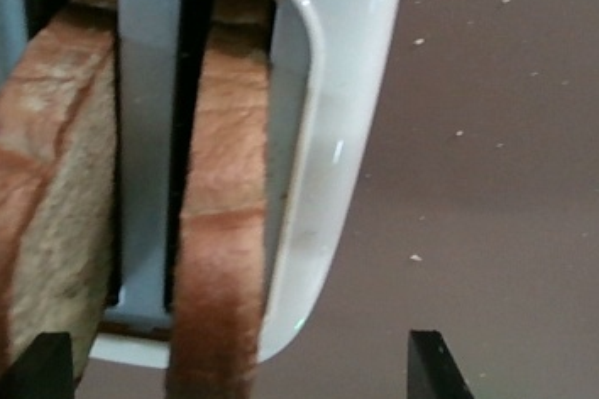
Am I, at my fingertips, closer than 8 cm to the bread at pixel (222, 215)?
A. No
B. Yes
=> B. Yes
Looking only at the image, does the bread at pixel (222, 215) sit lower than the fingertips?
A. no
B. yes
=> A. no
